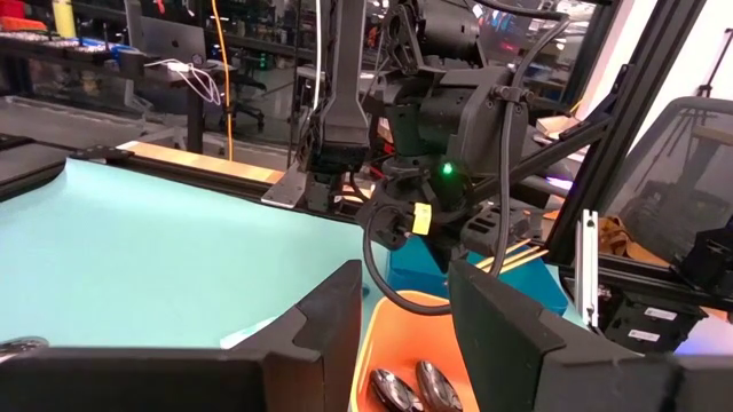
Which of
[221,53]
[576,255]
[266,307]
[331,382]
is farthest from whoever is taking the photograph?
[221,53]

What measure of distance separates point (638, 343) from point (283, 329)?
695mm

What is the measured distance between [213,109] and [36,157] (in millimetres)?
1198

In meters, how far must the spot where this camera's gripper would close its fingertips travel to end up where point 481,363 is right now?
0.04

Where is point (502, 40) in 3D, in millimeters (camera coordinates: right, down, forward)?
(381, -488, 1062)

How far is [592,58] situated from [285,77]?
2.62 m

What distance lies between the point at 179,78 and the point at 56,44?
1.660 feet

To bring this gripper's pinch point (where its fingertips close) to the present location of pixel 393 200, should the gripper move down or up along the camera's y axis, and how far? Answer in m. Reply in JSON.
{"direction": "up", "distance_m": 0.027}

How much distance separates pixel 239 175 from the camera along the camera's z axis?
0.61 m

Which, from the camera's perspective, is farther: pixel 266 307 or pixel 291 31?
pixel 291 31

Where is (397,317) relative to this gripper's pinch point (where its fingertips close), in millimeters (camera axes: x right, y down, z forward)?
(13, 71, 200)

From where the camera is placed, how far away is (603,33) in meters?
2.84

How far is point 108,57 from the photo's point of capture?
1693mm

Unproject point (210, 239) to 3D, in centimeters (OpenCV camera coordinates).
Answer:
(-19.5, 3.6, 45.0)

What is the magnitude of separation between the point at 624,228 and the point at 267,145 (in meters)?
3.01

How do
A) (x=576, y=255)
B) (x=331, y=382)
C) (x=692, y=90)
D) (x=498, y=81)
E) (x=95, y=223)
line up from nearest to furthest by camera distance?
(x=331, y=382)
(x=498, y=81)
(x=95, y=223)
(x=576, y=255)
(x=692, y=90)

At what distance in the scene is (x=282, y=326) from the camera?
65 mm

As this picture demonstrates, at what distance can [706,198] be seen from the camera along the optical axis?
36.44 inches

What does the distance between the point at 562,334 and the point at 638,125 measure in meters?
0.51

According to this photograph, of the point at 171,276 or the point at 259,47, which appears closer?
the point at 171,276

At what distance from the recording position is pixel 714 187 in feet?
3.00

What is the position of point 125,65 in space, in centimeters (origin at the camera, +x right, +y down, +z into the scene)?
(-113.8, -67.1, 170.7)

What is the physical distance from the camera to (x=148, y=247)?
41.7 centimetres

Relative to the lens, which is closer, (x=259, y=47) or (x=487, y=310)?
(x=487, y=310)

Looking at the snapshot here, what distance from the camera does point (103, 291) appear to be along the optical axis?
0.35 metres

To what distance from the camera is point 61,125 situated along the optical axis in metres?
2.81

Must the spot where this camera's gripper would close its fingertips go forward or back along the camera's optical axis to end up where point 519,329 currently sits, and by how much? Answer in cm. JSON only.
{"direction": "back", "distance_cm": 4.4}
